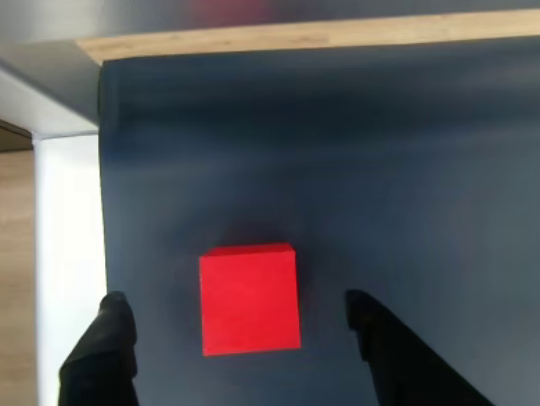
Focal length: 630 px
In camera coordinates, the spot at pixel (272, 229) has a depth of 20.8 centimetres.
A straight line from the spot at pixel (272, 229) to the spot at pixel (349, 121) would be 4.4 centimetres long.
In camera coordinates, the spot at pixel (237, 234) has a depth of 20.8 centimetres.
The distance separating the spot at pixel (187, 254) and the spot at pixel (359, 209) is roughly 5.9 centimetres.
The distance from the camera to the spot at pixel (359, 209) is 21.0 centimetres.
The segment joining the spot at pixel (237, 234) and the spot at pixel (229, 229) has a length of 0.3 centimetres.
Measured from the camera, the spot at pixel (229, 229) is 20.8 centimetres away.
